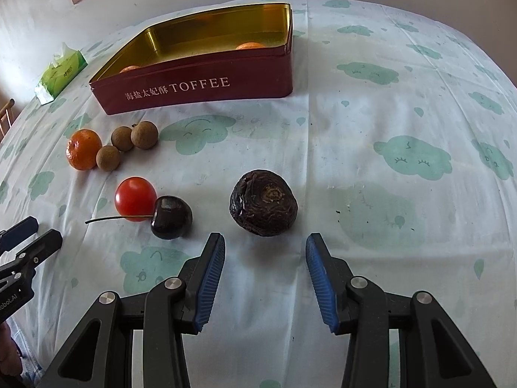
Looking at a see-through print of this image from behind, is the tomato near (134, 194) to the right or left of the wrinkly dark fruit near (262, 206)?
A) right
B) left
A)
Seen from the camera, in which direction would pushing the wrinkly dark fruit near (262, 206) sideways never bring it nearer to the tomato near (134, 194): left or right?
A) left
B) right
B)
